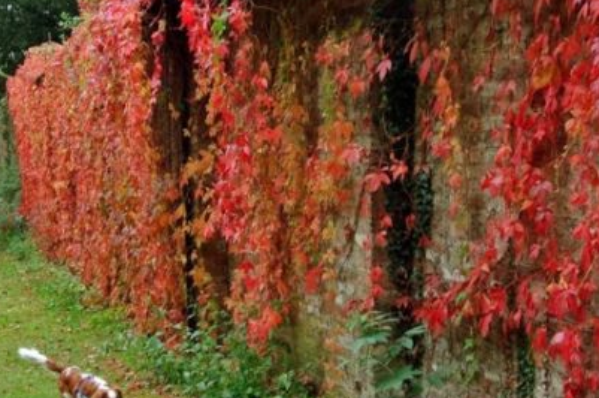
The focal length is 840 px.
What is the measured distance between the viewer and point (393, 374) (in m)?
4.72

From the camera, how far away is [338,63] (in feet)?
17.5

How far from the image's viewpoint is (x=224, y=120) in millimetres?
6192

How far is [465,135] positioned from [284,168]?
1.88 metres

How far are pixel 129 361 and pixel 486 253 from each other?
4.28 metres

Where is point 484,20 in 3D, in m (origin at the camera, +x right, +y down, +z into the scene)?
(0.91, -0.88, 4.17)

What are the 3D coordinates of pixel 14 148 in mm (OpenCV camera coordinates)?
(-5812, -1007, 17304)

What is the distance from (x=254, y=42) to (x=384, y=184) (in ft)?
6.55

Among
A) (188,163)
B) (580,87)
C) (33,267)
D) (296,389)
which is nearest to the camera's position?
(580,87)

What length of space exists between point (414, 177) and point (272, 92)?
1758mm

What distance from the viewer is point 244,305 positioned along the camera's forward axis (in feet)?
20.8

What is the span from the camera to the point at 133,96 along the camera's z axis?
7354 mm

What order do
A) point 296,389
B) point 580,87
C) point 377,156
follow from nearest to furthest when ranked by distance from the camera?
point 580,87
point 377,156
point 296,389

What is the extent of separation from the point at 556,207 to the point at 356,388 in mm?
2093

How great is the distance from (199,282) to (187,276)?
52cm

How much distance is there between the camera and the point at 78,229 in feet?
36.2

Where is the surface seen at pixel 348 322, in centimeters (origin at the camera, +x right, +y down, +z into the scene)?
(31, 78, 523)

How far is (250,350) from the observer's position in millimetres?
6253

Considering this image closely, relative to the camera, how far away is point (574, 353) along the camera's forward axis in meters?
3.45

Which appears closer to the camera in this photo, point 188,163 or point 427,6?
point 427,6

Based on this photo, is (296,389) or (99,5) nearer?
(296,389)

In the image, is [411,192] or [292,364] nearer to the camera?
[411,192]

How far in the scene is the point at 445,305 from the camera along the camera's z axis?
170 inches
